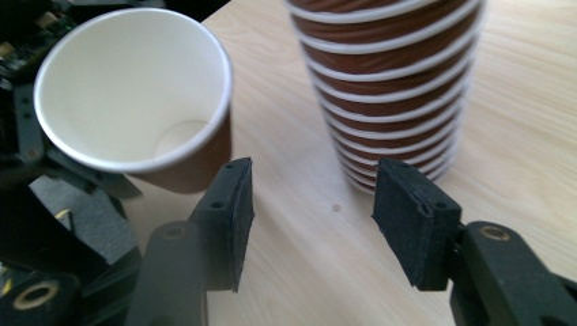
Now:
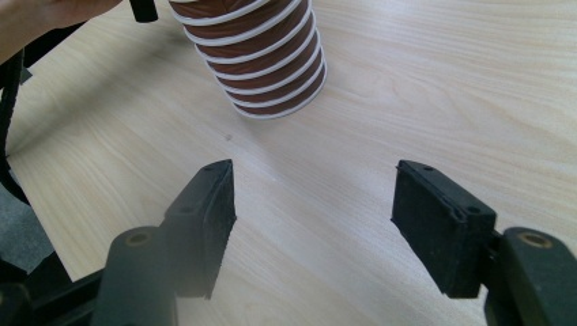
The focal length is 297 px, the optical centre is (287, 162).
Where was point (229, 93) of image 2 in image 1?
[346, 164]
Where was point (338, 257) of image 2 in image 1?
out of view
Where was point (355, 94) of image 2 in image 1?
[490, 189]
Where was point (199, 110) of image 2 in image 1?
[303, 165]
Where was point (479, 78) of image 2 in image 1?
out of view
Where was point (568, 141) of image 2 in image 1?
out of view
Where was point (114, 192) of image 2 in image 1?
hidden
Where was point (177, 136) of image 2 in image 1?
[279, 190]
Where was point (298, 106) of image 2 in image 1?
hidden
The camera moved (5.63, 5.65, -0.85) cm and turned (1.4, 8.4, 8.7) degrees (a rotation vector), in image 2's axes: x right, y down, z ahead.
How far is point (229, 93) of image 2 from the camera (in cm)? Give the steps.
In image 1: (346, 164)
Lens distortion: small
Without the rotation = (346, 164) rotated by (-1.4, -8.4, -8.7) degrees = (302, 166)
Disparity in x = 302 - 229 = 73 px
Pixels from centre = 302 - 287 = 15 px
Depth = (focal length * move right - pixels from centre * move ahead) / disparity = (297 * 5.63 - 15 * (-0.85)) / 73 = (1672.11 - (-12.75)) / 73 = 1684.86 / 73 = 23.1 cm
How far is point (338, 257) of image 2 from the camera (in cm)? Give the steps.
In image 1: out of view, so can't triangulate
Depth ≈ 16.6 cm
